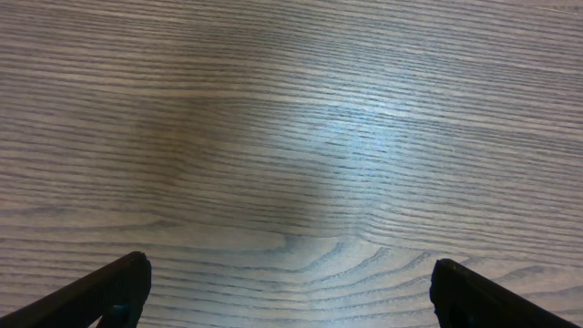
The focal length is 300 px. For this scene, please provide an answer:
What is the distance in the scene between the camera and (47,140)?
188 millimetres

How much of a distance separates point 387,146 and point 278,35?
0.10m

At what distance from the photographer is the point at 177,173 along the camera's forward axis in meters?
0.19

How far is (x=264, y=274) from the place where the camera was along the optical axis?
20.4 cm

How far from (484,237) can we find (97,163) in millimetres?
268

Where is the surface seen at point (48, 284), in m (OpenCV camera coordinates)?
(-0.165, 0.081, 0.198)

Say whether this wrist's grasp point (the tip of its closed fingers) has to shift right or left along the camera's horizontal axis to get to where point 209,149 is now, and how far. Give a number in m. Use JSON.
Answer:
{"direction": "left", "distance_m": 0.053}

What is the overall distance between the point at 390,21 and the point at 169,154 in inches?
6.52

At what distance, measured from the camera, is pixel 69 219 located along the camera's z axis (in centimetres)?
19.4

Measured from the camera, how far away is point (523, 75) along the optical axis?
195 mm

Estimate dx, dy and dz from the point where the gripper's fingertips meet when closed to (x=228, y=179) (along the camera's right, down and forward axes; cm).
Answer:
(-4.2, -2.4, 10.0)

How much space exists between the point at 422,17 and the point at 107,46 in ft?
0.66

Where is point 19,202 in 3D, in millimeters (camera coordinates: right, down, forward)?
(-179, 25, 191)

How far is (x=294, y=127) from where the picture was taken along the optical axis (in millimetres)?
193

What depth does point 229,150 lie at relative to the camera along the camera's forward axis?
19.3 centimetres

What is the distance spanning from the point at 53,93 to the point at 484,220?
298mm

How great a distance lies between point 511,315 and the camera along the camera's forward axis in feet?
0.20

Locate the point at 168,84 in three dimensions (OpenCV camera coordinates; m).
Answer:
(-0.079, -0.051, 0.187)

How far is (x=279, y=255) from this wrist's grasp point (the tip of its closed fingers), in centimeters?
11.1

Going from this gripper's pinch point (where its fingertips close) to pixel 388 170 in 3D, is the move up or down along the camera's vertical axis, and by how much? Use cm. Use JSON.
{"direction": "up", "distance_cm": 3.0}

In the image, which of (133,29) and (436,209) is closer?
(133,29)

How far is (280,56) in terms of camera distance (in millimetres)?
188

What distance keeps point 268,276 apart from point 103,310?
140mm
